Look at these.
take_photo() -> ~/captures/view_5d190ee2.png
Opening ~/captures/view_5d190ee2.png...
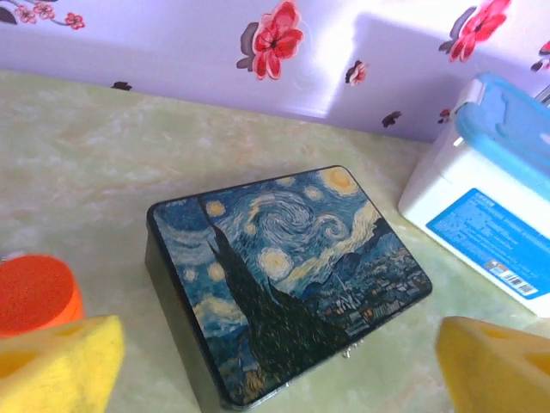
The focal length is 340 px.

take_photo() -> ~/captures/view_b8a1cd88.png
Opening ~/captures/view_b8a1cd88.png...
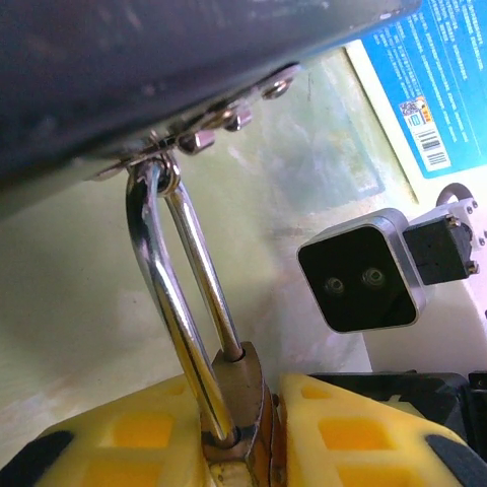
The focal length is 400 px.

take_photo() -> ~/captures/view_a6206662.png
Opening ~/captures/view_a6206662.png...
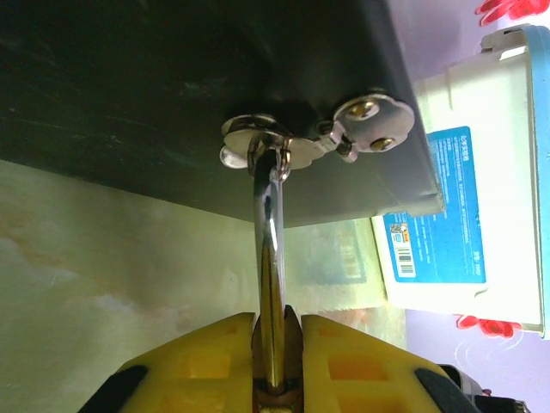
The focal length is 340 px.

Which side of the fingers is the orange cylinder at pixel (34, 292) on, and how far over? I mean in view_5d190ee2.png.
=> left 0.147m
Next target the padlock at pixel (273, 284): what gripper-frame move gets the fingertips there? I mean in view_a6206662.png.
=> left 0.001m / up 0.024m / back 0.015m
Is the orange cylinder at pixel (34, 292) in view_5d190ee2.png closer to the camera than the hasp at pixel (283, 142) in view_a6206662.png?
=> nope
